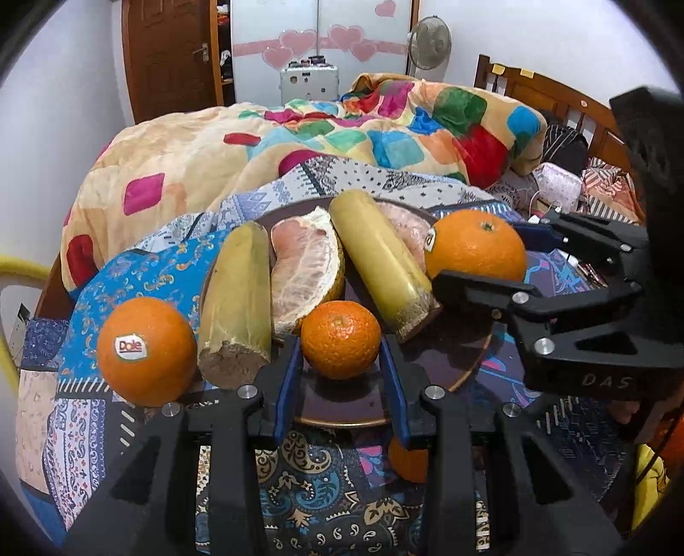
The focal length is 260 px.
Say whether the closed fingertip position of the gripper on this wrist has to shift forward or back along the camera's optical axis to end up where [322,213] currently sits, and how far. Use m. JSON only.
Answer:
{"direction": "forward", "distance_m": 0.079}

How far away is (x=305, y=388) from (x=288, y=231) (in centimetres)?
12.0

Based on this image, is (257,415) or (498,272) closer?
(257,415)

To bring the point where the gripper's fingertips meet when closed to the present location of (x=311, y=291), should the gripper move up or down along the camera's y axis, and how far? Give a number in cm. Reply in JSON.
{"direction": "up", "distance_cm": 2.6}

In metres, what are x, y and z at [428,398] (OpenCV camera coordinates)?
(0.027, 0.038, 0.073)

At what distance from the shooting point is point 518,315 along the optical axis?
0.08 meters

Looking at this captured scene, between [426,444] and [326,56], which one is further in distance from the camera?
[326,56]

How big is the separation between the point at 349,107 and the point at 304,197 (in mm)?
744

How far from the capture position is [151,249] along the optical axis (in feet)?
0.89

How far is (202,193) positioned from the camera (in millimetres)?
370

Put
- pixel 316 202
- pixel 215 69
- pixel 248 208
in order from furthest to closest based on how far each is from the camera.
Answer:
pixel 215 69, pixel 248 208, pixel 316 202

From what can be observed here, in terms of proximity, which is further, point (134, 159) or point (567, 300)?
point (134, 159)

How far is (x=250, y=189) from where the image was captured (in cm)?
36.0

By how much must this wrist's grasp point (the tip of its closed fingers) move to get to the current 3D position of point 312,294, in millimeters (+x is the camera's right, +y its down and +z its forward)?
(-17, -25, 16)

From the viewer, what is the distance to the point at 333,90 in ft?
4.32

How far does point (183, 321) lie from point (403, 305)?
0.12 m

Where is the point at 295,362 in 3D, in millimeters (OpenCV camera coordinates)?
(-19, 34, 98)

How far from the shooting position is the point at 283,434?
0.07 m

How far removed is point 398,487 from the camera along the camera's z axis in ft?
0.31

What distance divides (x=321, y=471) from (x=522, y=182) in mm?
796

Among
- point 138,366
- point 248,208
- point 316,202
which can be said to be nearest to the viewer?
point 138,366

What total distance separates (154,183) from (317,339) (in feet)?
1.51

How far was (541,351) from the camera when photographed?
63 mm

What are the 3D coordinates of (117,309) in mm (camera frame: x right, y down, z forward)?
(-129, 19, 108)

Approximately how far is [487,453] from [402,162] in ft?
1.66

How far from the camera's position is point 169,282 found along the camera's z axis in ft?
0.60

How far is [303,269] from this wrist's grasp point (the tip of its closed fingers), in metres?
0.06
